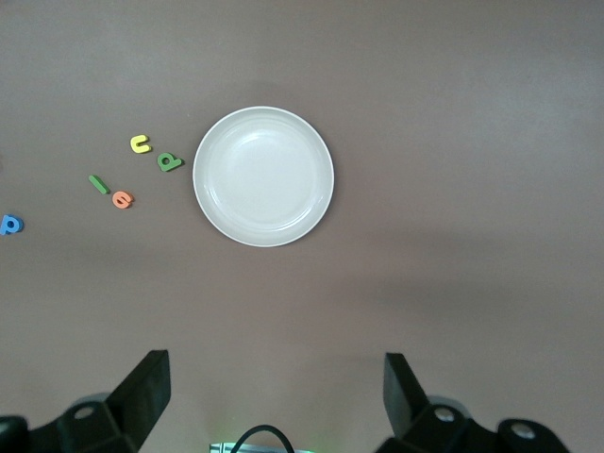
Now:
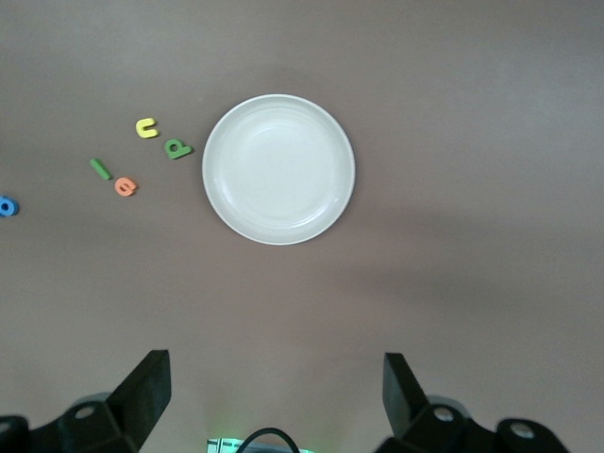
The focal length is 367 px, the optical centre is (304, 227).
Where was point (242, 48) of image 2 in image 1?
[224, 67]
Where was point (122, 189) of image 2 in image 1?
[119, 202]
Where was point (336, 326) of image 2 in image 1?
[327, 323]
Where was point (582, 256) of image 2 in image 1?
[557, 243]
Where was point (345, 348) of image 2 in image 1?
[338, 345]
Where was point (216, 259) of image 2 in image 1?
[210, 264]
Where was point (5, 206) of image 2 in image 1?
[10, 223]
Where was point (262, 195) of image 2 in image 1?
[250, 201]
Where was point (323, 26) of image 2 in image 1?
[297, 43]
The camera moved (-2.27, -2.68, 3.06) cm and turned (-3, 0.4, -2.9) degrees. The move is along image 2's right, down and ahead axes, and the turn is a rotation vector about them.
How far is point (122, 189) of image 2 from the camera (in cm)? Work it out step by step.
Same point in image 1: (119, 202)
Lens distortion: small
Without the rotation = (119, 202) rotated by (3, -0.4, 2.9) degrees = (117, 173)
Shift in y = 173 - 189 = -16 px
Pixels from centre = 173 - 227 = -54 px
Depth = (focal length × move down - pixels from centre × move ahead) / shift = (367 × (-2.68) - (-54) × 3.06) / (-16) = (-983.56 - (-165.24)) / (-16) = -818.32 / (-16) = 51.1 cm
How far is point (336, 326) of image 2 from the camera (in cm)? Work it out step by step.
Same point in image 1: (327, 323)
Lens distortion: small
Without the rotation = (327, 323) rotated by (3, -0.4, 2.9) degrees = (320, 304)
Shift in y = 304 - 326 = -22 px
Pixels from centre = 304 - 227 = 77 px
Depth = (focal length × move down - pixels from centre × move ahead) / shift = (367 × (-2.68) - 77 × 3.06) / (-22) = (-983.56 - 235.62) / (-22) = -1219.18 / (-22) = 55.4 cm
